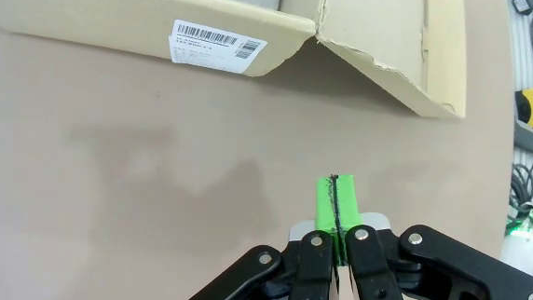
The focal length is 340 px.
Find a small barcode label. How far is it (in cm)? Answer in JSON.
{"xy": [218, 45], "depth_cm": 18.4}
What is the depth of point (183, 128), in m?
0.248
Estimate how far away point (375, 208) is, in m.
0.302
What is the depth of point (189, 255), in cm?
24.1
